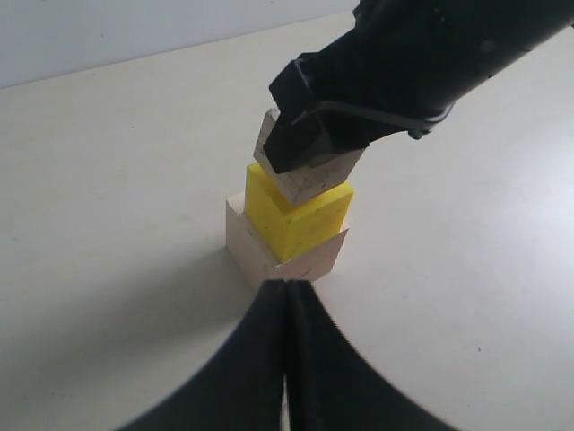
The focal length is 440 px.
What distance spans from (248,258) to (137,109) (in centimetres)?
27.5

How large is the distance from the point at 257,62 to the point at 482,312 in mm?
437

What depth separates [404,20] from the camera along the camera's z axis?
0.200 meters

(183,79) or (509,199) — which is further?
(183,79)

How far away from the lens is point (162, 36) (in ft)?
2.016

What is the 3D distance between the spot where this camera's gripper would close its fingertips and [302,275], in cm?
28.8

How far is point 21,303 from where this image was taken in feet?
1.293

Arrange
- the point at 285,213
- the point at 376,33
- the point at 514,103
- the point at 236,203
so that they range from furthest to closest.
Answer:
the point at 514,103
the point at 236,203
the point at 285,213
the point at 376,33

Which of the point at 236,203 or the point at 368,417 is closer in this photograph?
the point at 368,417

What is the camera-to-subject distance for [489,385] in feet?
1.290

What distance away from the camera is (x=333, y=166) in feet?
0.944

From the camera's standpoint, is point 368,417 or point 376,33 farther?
point 376,33

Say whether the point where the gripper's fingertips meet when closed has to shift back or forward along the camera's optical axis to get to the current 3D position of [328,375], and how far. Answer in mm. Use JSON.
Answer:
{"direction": "back", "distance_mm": 46}

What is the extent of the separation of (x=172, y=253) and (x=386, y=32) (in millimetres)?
312

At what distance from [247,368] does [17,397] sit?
0.364m

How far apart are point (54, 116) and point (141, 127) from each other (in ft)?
0.337

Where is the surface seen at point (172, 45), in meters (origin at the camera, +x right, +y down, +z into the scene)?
(-0.160, -0.214, 0.633)

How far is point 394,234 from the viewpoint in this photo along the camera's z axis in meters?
0.481

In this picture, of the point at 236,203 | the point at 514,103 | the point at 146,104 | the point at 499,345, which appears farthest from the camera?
the point at 514,103

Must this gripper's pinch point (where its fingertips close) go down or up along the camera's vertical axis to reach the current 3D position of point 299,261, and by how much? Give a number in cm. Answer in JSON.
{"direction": "down", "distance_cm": 2.4}

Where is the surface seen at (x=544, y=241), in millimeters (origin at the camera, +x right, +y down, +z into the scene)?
(289, 51, 497)

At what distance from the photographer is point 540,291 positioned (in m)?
0.457

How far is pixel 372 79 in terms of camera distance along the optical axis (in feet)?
0.720

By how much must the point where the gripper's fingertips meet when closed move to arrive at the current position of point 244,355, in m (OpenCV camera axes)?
(-0.009, -0.003, -0.040)

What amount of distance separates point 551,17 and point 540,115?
531mm

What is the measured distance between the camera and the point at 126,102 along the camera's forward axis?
0.562 m

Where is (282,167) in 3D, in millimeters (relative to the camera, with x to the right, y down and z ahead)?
(-2, -18, 274)
